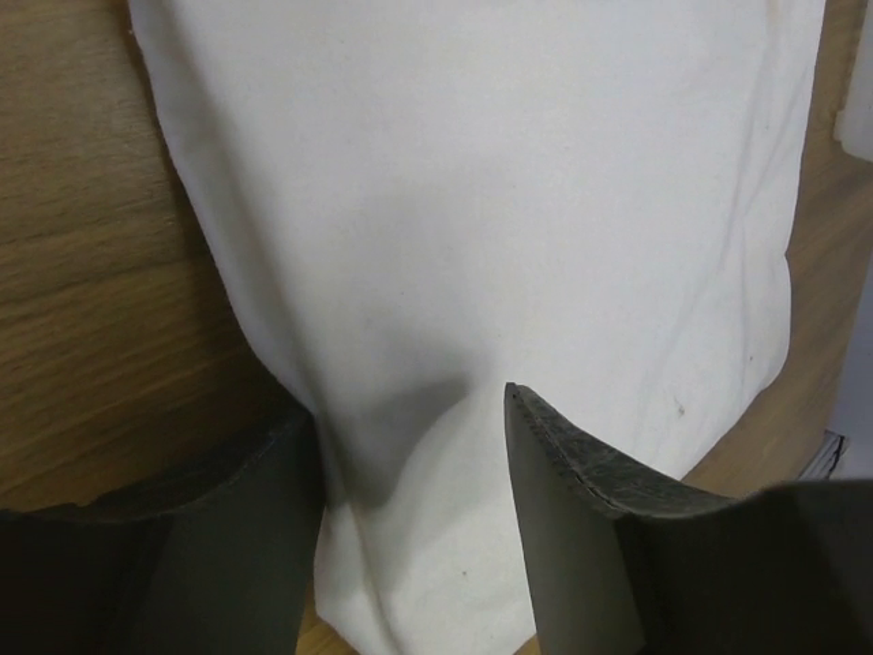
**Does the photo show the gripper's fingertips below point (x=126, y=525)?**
No.

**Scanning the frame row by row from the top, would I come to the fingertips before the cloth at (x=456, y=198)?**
No.

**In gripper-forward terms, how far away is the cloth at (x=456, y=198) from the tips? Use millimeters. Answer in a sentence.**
The approach-axis offset between the TCP and the cloth at (x=456, y=198) is 32 millimeters.

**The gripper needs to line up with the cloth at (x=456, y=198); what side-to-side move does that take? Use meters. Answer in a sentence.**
The left/right gap between the gripper fingers and the cloth at (x=456, y=198) measures 0.010 meters right.

